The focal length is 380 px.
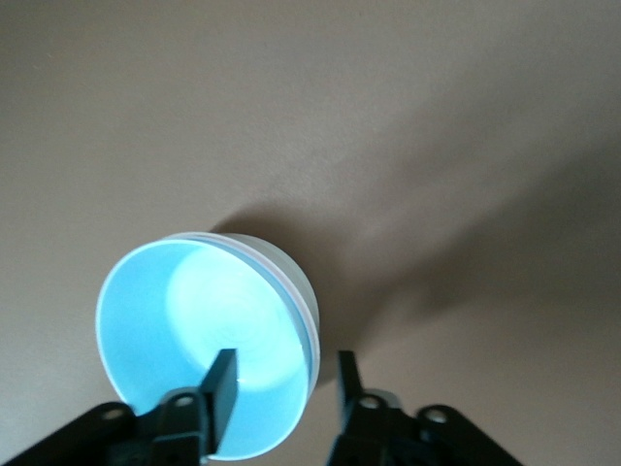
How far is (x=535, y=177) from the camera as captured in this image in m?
0.186

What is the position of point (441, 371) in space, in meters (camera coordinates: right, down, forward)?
(0.076, 0.080, 0.219)

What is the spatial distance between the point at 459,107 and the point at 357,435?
0.161m

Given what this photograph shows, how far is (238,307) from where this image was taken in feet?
0.773

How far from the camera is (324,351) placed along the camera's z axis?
0.778ft

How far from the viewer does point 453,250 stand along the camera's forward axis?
0.204 meters

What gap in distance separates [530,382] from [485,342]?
33 mm

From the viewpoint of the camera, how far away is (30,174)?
0.271 m

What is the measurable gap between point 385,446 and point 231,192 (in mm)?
174

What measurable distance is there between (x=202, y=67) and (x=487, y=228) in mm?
185

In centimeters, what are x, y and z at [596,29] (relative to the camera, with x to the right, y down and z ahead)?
(12.7, -9.2, 16.8)

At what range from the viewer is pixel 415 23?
7.33 inches

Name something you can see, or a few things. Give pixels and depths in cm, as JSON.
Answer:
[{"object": "pale outer wall", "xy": [306, 295], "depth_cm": 21.3}, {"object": "light blue bowl", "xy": [199, 341], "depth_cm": 24.4}]

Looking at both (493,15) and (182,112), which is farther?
(182,112)

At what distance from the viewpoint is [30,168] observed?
27.0cm

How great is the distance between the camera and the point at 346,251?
22.0 cm

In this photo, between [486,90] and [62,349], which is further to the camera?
[62,349]
